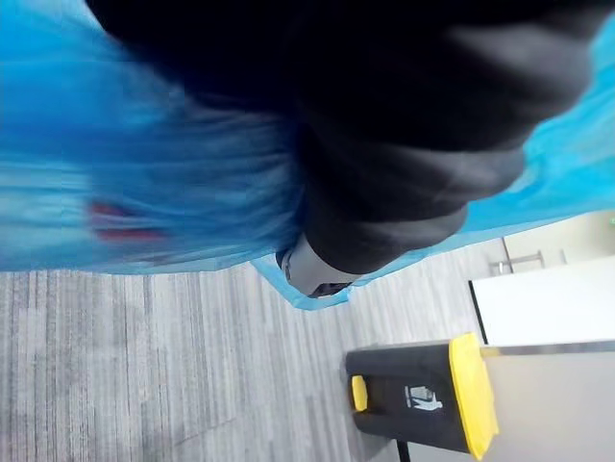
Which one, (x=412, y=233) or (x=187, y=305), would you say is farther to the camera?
(x=187, y=305)

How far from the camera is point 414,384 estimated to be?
1021mm

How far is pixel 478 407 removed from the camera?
949 millimetres

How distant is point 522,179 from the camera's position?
0.270 ft

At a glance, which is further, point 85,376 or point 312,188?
point 85,376

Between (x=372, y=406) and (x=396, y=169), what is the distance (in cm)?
125.9

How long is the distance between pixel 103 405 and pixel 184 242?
747 millimetres

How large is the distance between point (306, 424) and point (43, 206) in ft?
3.424

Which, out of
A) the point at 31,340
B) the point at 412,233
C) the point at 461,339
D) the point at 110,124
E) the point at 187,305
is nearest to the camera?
the point at 110,124

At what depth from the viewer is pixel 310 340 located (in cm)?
99.2

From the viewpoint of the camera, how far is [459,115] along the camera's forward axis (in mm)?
48

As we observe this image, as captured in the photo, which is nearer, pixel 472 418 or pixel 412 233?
pixel 412 233

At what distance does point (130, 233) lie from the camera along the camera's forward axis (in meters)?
0.075

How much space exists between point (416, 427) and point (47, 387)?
104.5 centimetres

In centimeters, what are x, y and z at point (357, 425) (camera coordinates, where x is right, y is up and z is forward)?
(16.1, -67.6, 105.8)

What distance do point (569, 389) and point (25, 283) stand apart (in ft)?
5.175

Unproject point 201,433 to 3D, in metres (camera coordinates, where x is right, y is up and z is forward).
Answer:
(-0.291, -0.499, 0.751)

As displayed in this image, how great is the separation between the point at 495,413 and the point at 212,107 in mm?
1477

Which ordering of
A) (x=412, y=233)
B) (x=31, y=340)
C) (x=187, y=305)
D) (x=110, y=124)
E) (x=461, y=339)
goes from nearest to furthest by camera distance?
1. (x=110, y=124)
2. (x=412, y=233)
3. (x=31, y=340)
4. (x=187, y=305)
5. (x=461, y=339)

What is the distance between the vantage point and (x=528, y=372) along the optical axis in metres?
1.075

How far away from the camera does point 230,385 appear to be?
2.669 feet

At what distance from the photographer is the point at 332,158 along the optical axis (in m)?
0.063

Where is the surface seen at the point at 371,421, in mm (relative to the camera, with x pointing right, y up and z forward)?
(219, -689, 1106)
